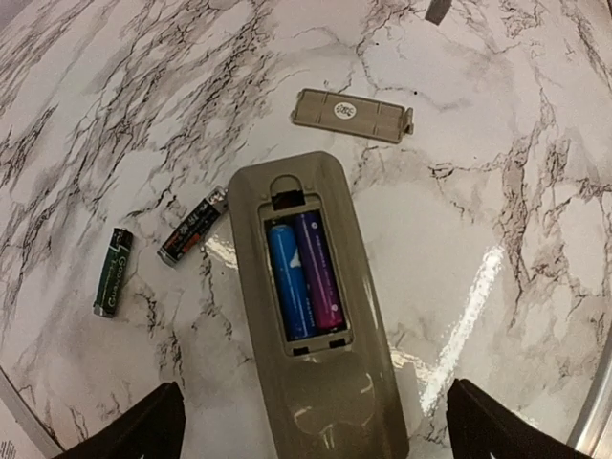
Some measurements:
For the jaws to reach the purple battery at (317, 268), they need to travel 1 mm right, 30 mm up and 36 mm forward.
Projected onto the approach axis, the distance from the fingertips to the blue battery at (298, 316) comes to 26 mm.
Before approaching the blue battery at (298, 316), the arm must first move 6 mm left and 16 mm up.
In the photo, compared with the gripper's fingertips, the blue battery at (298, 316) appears higher.
